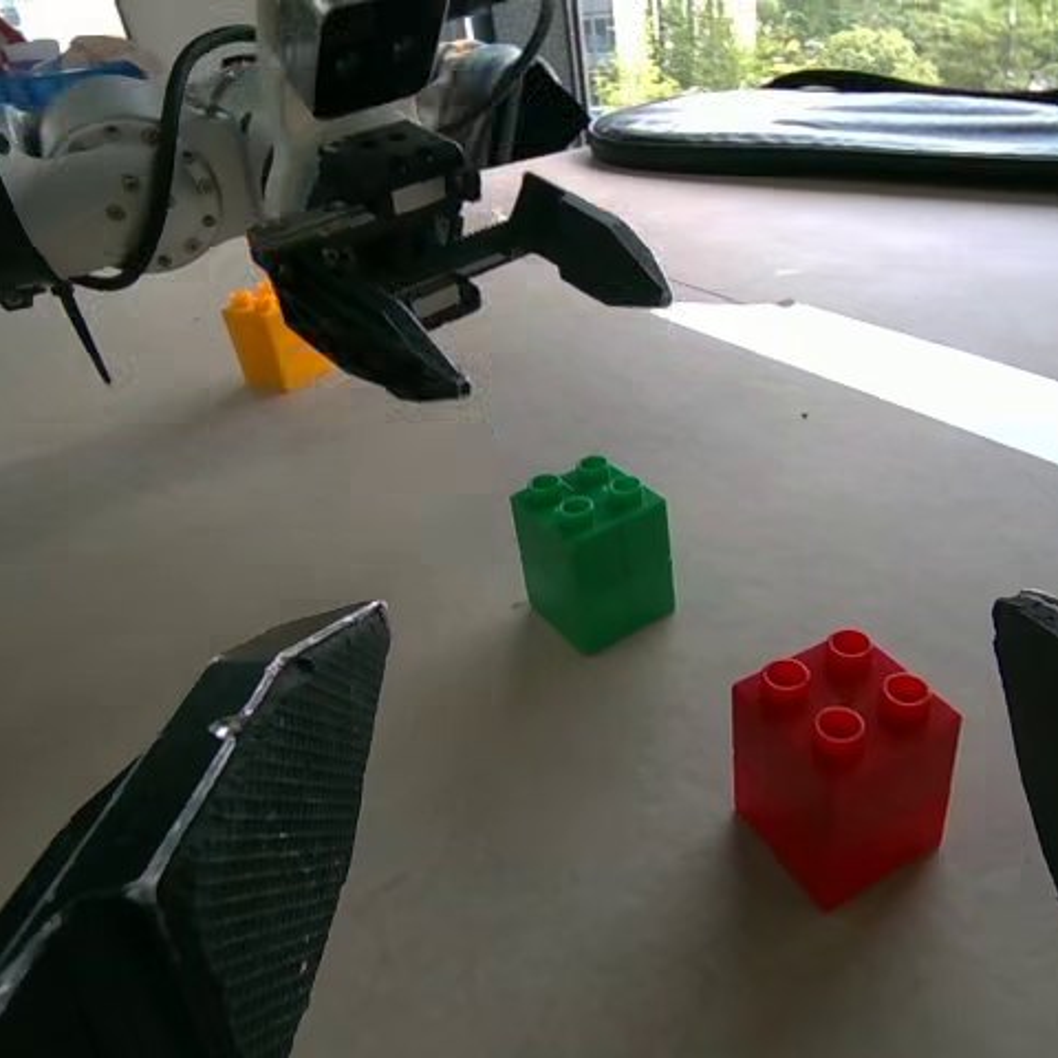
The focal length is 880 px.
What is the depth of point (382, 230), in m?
0.27
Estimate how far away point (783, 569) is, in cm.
26.1
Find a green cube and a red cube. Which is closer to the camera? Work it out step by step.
Green cube: at (591, 527), depth ~ 22.8 cm
Red cube: at (845, 739), depth ~ 15.1 cm
Compare the depths: 15.1 < 22.8
Closer: red cube
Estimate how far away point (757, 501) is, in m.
0.29
